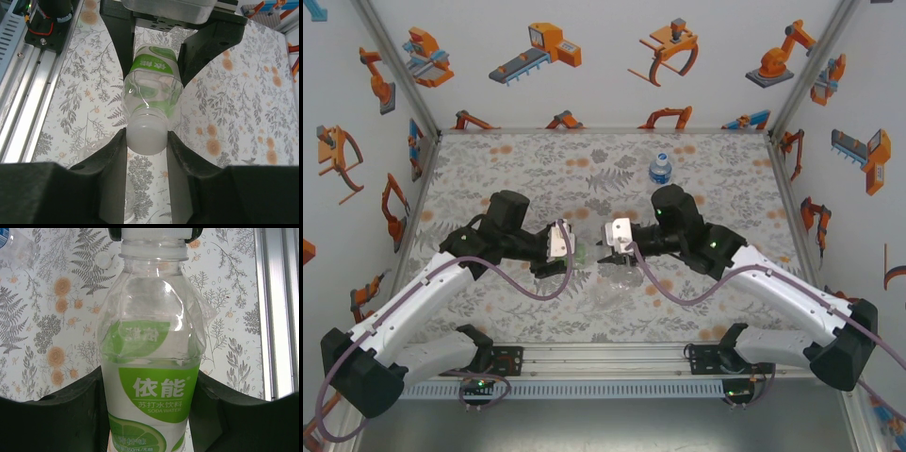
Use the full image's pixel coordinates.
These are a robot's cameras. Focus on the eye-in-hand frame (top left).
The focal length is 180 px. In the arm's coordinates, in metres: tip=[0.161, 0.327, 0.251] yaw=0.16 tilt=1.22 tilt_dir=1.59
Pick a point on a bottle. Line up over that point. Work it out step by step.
Bottle: pixel (152, 86)
Spot straight below the gripper: (148, 134)
Gap right in the picture ≈ 0.002 m
Gap up in the picture ≈ 0.042 m
Picture right, in the arm's axes = (cos(yaw), sin(yaw)) = (cos(0.16), sin(0.16)) = (0.987, 0.159)
Picture up, in the arm's axes = (-sin(yaw), cos(yaw)) = (-0.159, 0.987)
Move = gap right × picture right + gap up × picture up = 0.002 × (0.987, 0.159) + 0.042 × (-0.159, 0.987) = (-0.005, 0.042) m
Goal = tip + move = (0.161, 0.327) + (-0.005, 0.042) = (0.156, 0.369) m
Length of the move = √((-0.005)² + 0.042²) = 0.042 m
Lined up already (within 0.02 m)? 0.042 ≥ 0.02, so no
